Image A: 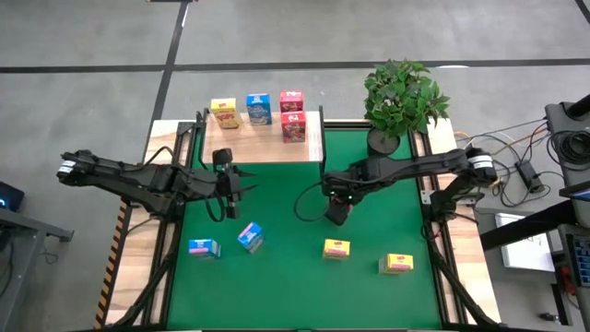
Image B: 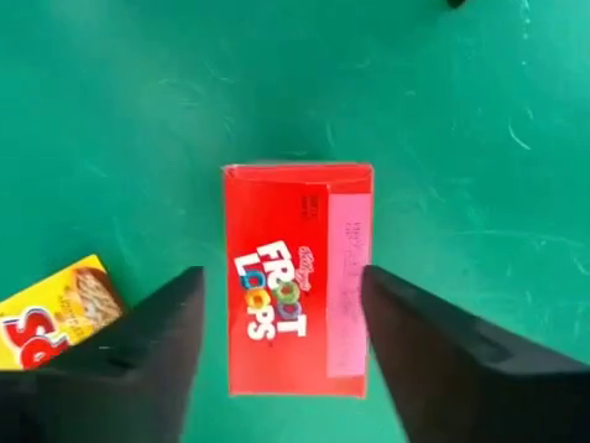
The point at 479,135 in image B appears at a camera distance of 0.233 m.
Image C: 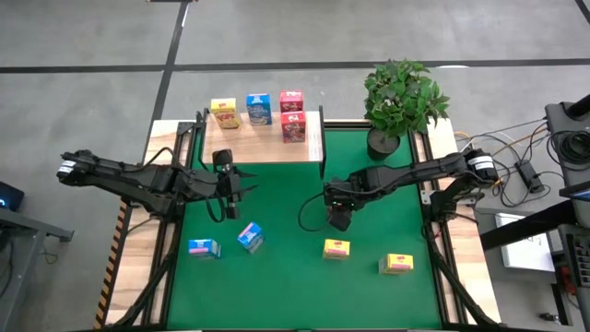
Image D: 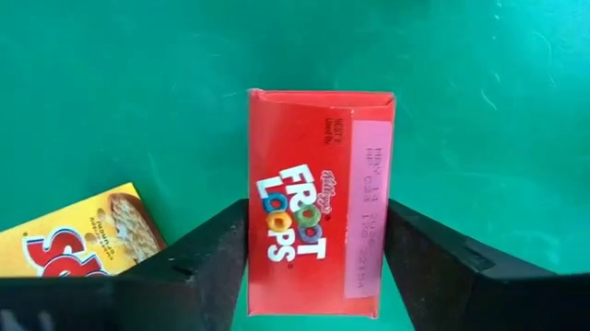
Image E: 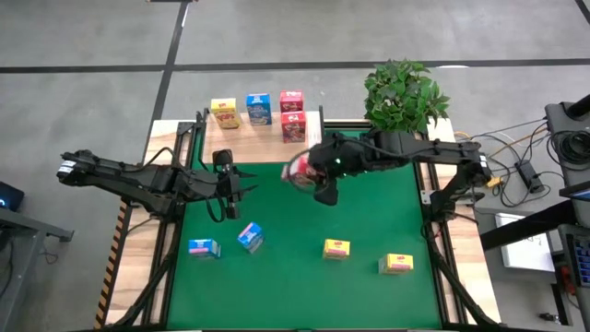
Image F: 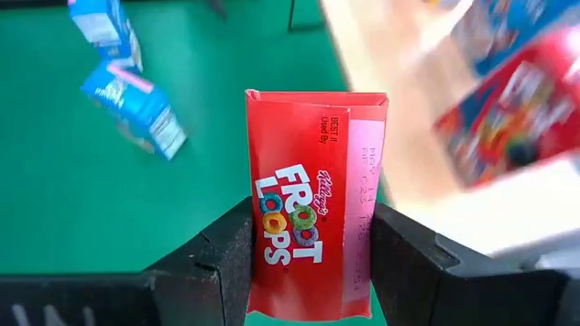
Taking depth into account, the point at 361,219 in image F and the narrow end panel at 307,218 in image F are 0.017 m apart.
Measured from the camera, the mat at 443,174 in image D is 0.211 m away.
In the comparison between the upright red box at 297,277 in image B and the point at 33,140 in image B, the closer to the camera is the upright red box at 297,277 in image B.
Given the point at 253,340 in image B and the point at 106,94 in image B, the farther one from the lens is the point at 106,94 in image B.
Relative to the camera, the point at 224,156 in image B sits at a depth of 0.230 m.
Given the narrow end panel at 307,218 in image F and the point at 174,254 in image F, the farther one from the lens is the narrow end panel at 307,218 in image F.
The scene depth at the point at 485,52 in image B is 0.226 m.
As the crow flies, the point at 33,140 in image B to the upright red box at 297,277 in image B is 0.201 m.
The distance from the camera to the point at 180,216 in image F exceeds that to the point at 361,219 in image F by 0.289 m.
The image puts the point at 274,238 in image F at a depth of 0.092 m.
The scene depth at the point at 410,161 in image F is 0.281 m.
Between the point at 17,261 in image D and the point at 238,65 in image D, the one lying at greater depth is the point at 238,65 in image D.
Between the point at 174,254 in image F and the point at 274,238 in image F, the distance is 0.034 m.
